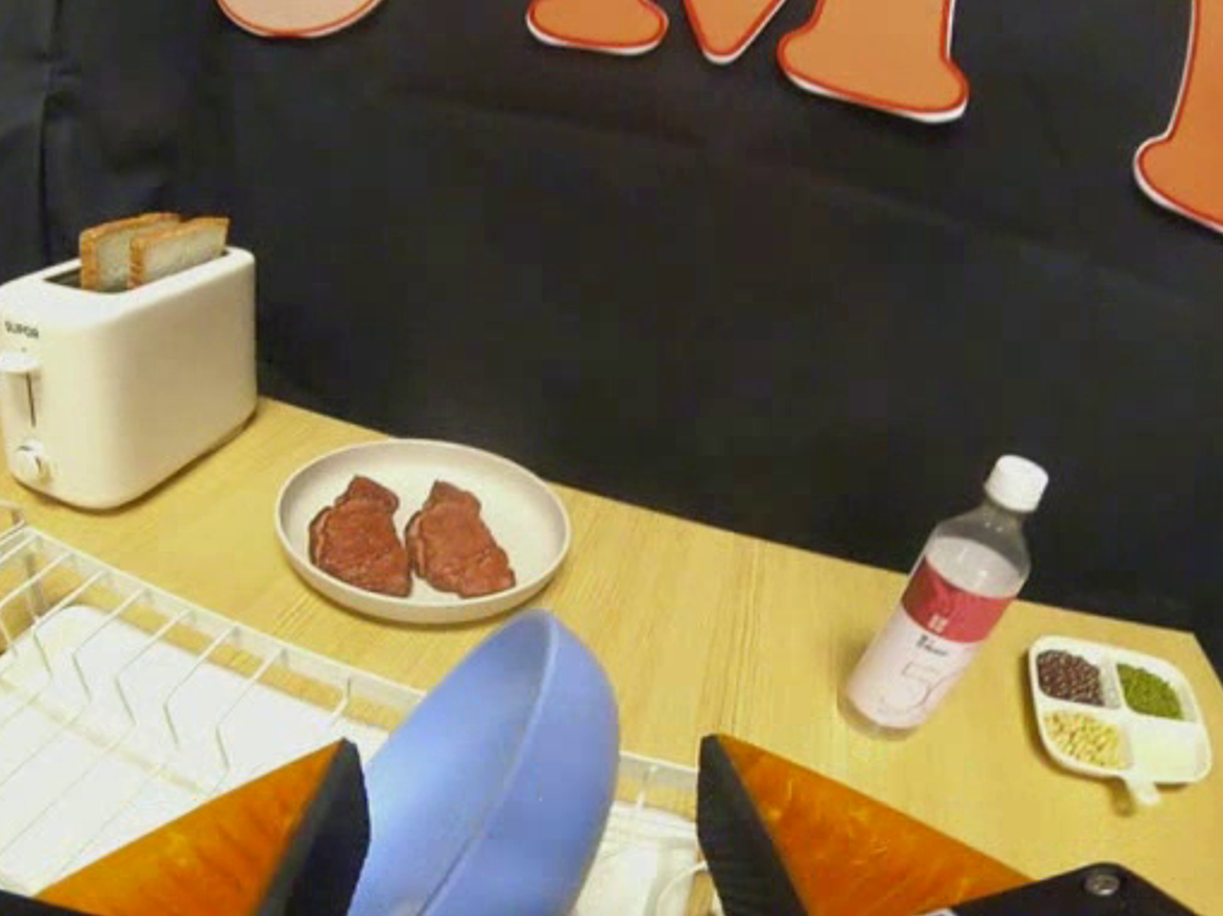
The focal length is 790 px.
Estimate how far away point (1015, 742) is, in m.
0.363
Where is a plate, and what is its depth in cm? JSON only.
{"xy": [401, 466], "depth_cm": 56.5}
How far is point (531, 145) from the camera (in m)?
0.579
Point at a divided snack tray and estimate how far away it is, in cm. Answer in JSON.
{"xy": [1116, 742], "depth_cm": 33.7}
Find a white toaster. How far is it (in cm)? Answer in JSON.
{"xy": [125, 365], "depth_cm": 43.1}
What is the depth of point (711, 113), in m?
0.525
